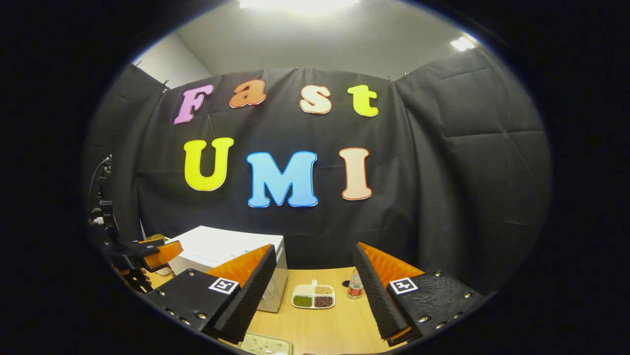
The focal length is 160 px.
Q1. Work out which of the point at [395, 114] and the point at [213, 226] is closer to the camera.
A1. The point at [213, 226].

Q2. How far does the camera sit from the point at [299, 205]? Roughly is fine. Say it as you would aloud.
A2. Seventy-two centimetres.

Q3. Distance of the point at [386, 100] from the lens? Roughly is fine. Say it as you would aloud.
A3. Eighty-one centimetres.

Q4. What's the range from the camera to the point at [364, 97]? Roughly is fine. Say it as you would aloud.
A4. Eighty centimetres.

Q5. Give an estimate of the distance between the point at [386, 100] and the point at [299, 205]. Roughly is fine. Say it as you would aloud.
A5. Eighty-eight centimetres.

